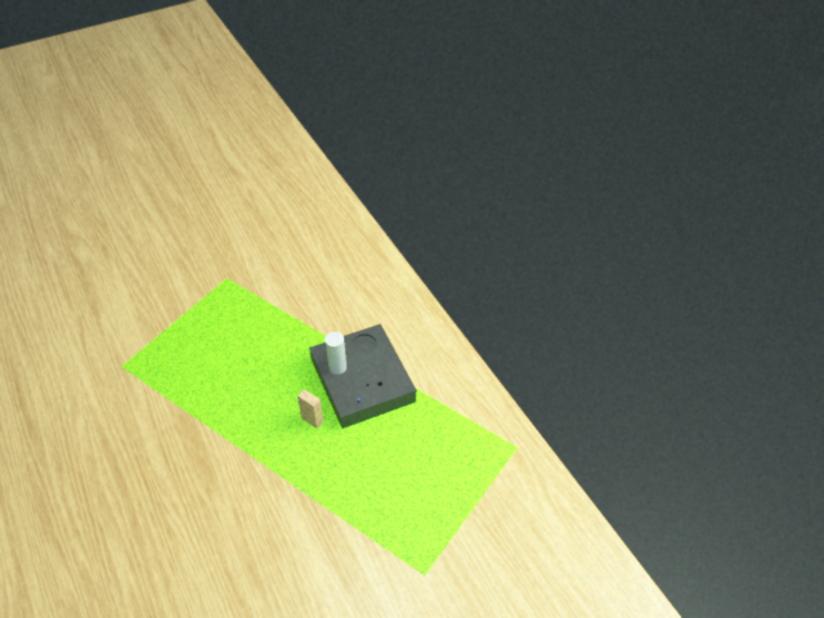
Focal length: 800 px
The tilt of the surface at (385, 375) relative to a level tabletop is 1°.
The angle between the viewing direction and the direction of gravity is 41°.
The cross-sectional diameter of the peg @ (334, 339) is 2.4 cm.
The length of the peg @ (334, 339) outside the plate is 6.1 cm.
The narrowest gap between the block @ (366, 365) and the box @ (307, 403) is 1.9 cm.
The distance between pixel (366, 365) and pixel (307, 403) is 10.8 cm.
